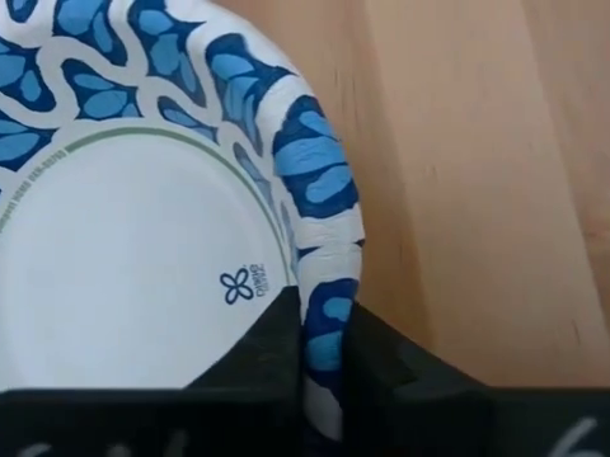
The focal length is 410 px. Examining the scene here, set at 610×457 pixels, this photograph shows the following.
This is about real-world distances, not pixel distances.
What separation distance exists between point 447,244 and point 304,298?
0.177 ft

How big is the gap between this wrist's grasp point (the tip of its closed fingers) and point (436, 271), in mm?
38

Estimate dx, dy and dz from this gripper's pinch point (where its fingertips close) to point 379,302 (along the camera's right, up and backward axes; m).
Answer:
(0.020, -0.003, -0.014)

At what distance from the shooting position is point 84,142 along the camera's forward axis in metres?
0.139

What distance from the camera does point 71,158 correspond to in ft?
0.463

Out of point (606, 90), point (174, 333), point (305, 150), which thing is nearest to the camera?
point (305, 150)

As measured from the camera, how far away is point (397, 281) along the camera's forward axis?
123mm

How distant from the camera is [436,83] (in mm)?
122

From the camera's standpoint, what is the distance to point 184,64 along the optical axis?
100 millimetres

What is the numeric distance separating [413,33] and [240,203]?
2.84 inches

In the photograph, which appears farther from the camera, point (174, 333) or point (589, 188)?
point (174, 333)

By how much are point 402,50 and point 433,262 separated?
0.208ft

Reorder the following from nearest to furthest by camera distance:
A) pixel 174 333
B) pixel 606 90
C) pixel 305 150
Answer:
pixel 305 150, pixel 606 90, pixel 174 333

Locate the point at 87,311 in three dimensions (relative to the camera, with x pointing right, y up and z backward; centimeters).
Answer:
(-7.8, -3.0, -14.0)

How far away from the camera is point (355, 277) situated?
0.279 feet

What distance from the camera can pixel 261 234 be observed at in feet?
0.410

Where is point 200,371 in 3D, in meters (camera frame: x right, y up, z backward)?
(-0.034, -0.047, -0.131)

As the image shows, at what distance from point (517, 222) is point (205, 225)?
0.091m

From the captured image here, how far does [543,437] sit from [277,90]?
7.4 centimetres

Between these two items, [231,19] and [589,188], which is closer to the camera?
[231,19]

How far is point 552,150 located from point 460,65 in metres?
0.034

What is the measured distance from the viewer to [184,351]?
5.20 inches

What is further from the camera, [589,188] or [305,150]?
[589,188]

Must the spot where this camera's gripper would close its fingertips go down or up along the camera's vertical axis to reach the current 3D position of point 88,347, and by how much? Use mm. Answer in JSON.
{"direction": "down", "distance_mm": 23}

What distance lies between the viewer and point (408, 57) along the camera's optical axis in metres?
0.124

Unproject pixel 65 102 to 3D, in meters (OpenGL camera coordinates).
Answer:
(-0.079, 0.042, -0.129)

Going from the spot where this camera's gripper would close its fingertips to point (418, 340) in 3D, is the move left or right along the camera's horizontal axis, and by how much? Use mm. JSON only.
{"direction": "right", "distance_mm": 30}
